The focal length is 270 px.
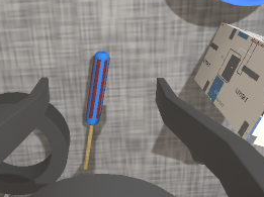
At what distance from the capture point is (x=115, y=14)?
23.7 centimetres

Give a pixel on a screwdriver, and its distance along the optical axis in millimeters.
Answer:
[96,95], 257 millimeters

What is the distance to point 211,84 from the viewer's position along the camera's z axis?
244 mm

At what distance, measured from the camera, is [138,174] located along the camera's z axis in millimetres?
327

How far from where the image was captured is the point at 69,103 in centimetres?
27.4
